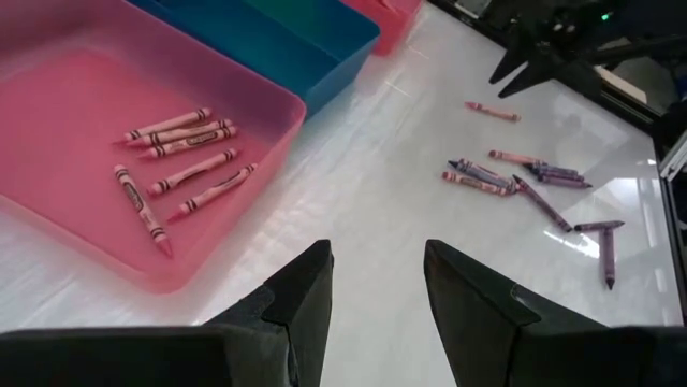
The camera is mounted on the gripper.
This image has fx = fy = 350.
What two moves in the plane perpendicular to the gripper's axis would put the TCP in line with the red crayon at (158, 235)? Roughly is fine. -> 15 cm to the left; 6 cm down
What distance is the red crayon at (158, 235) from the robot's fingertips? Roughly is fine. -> ~21 cm
